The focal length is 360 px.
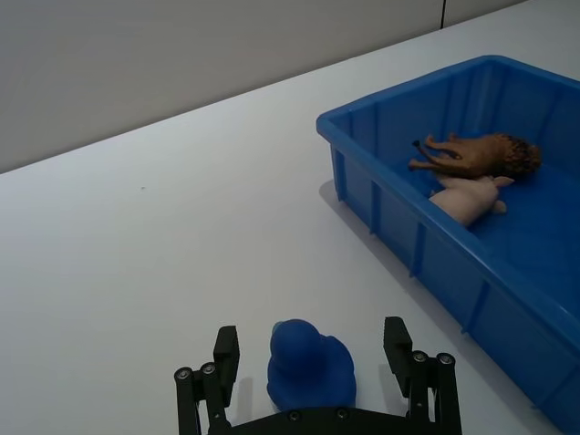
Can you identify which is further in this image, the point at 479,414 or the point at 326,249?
the point at 326,249

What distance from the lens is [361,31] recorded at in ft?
1.698

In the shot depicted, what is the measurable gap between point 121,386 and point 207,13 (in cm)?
40.0

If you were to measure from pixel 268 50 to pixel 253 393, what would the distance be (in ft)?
1.391

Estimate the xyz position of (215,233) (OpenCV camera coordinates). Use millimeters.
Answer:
(-61, 13, 298)

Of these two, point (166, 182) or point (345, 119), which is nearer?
point (345, 119)

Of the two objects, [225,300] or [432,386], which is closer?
[432,386]

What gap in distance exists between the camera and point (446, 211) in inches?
8.89

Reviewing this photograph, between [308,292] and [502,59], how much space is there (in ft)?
0.819

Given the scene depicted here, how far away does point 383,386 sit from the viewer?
19.3 centimetres

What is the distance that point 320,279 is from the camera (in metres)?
0.250

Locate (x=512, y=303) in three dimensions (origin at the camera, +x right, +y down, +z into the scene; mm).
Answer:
(90, 35, 144)

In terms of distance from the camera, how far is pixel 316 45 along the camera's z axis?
1.644ft

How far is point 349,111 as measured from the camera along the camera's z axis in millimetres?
269

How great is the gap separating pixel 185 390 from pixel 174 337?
88 mm

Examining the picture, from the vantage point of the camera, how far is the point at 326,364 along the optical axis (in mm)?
177

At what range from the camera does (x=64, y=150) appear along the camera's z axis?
0.438m
